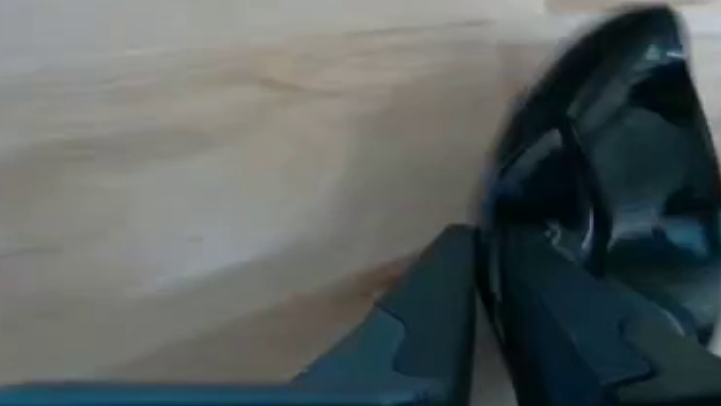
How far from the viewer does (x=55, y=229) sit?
0.09m

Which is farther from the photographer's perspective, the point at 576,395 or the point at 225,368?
the point at 225,368

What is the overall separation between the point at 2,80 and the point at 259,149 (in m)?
0.04

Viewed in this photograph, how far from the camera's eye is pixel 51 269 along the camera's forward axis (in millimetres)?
88

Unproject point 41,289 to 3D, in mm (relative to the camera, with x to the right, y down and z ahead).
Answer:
(-41, 11, 87)

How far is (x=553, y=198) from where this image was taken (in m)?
0.12

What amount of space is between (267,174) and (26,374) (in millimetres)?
42

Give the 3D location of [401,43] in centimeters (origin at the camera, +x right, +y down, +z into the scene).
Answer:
(0.8, -3.2, 12.2)

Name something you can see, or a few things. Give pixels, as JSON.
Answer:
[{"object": "mini shaped plate", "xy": [652, 165]}]

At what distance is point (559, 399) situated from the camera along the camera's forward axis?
73 mm

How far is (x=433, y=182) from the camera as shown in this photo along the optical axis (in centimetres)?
12.4

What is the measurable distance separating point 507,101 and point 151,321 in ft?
0.28

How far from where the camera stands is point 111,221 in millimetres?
92

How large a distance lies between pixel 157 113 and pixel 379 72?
4.2 centimetres

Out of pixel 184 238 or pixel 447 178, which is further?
pixel 447 178

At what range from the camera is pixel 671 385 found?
0.183 ft

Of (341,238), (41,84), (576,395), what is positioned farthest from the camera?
(341,238)

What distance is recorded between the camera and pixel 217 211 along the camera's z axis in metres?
0.10
